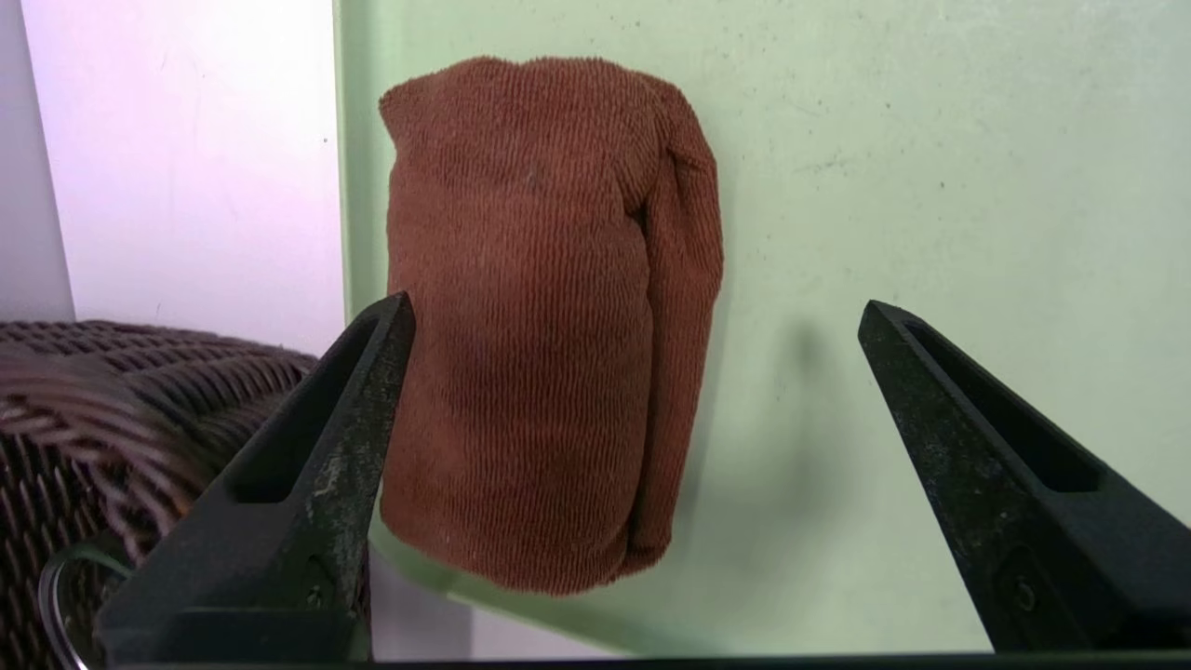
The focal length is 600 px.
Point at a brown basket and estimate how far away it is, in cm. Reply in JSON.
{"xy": [134, 401], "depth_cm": 12.8}
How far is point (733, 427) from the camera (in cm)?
17.6
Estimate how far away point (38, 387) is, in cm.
12.6
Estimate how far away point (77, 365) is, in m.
0.14
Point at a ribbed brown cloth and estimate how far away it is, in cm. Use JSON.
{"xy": [555, 247], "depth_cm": 12.5}
